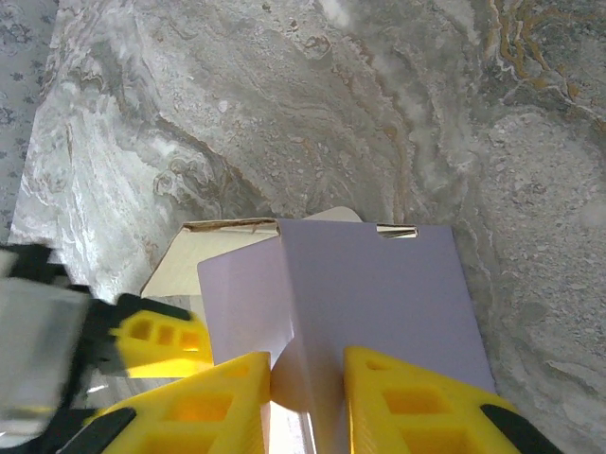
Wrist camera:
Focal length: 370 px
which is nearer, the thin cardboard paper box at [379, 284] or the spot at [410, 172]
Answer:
The thin cardboard paper box at [379, 284]
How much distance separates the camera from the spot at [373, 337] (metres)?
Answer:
0.111 m
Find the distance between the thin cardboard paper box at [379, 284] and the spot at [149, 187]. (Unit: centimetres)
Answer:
30.0 cm
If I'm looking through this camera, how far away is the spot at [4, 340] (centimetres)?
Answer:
10.1 cm
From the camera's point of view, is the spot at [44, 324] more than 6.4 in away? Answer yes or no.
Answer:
No
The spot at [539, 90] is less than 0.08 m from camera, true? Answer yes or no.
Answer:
No
